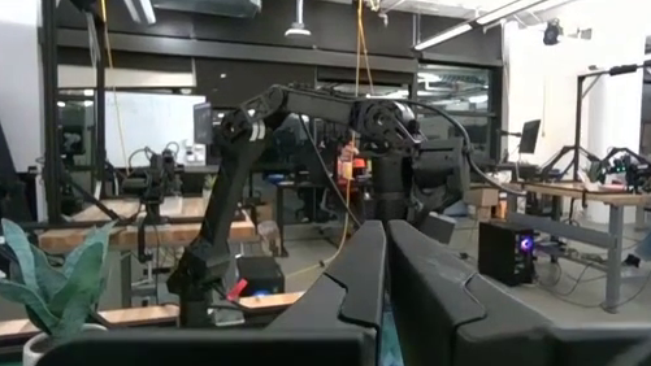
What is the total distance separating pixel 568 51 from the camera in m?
4.668

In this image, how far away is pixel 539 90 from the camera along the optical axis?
483.0 cm

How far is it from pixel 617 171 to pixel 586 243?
59.4 cm

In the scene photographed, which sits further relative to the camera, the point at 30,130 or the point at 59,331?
the point at 30,130

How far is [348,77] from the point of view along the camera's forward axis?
16.066 feet

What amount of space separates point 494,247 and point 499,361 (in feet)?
12.174

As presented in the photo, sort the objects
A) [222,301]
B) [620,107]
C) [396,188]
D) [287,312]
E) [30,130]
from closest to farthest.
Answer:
[287,312] < [396,188] < [222,301] < [30,130] < [620,107]

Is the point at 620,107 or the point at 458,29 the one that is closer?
the point at 620,107

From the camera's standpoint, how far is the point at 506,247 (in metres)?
3.337

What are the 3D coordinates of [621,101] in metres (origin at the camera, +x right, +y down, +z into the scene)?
(3.018, -0.826, 4.064)

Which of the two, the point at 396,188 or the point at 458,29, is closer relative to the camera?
the point at 396,188

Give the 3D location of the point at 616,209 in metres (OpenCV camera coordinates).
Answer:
(2.027, 0.187, 2.805)

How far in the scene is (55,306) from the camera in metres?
0.585

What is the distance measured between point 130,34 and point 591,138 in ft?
16.068

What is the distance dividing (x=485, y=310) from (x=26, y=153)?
4014mm

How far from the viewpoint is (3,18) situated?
333.2cm

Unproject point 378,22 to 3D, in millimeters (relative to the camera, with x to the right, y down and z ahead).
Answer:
(634, -1898, 4916)

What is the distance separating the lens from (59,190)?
1950 mm

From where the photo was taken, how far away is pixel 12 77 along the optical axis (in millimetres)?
3359

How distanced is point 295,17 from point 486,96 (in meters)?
2.533

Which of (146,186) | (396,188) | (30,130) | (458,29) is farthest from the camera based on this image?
(458,29)

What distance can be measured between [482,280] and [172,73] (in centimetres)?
493.8

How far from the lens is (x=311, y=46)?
4.803 m
